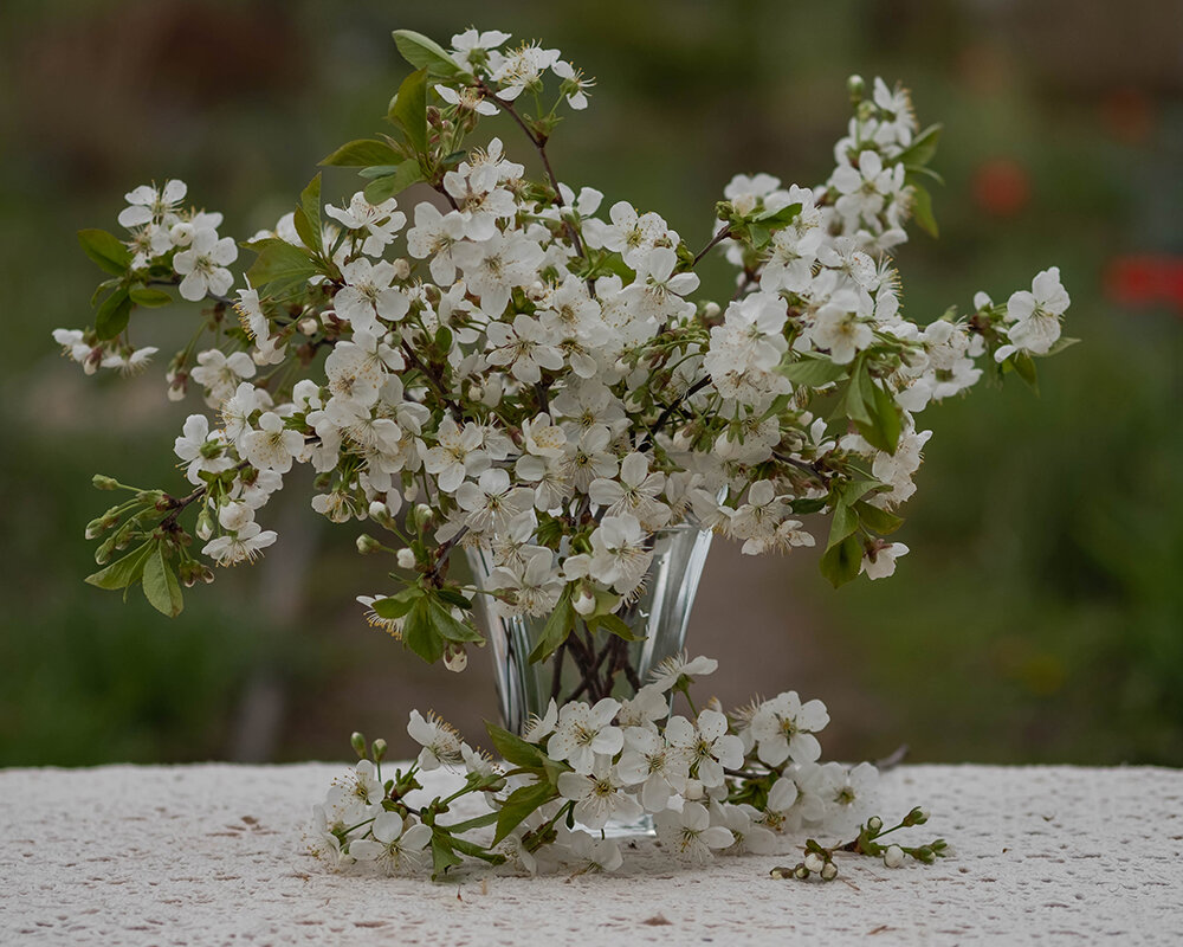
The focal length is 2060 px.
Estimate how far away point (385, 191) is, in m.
0.74
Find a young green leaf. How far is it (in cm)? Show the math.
Position in the image: (413, 109)
Edge pixels: (412, 72), (418, 153)
Size in the image = √((418 − 412)² + (153 − 72)²) = 81 px
True size ≈ 2.9 cm
Depth = focal length × true size / size in the image = 2060 × 2.9 / 81 = 73.8 cm
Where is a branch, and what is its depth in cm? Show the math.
Position in the image: (672, 411)
Edge pixels: (637, 449), (706, 375)
Size in the image = √((706 − 637)² + (449 − 375)²) = 101 px
True size ≈ 3.8 cm
Depth = focal length × true size / size in the image = 2060 × 3.8 / 101 = 77.5 cm
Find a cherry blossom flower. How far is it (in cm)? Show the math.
Position in the image: (206, 265)
Edge pixels: (191, 300), (217, 232)
Size in the image = √((217 − 191)² + (300 − 232)²) = 73 px
True size ≈ 2.8 cm
Depth = focal length × true size / size in the image = 2060 × 2.8 / 73 = 79.0 cm
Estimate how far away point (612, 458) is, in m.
0.76
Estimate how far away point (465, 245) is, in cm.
74.9
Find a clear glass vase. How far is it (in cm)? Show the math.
Position in the image: (603, 646)
Edge pixels: (497, 684), (705, 561)
Size in the image = √((705 − 497)² + (684 − 561)²) = 242 px
True size ≈ 9.8 cm
Depth = focal length × true size / size in the image = 2060 × 9.8 / 242 = 83.4 cm
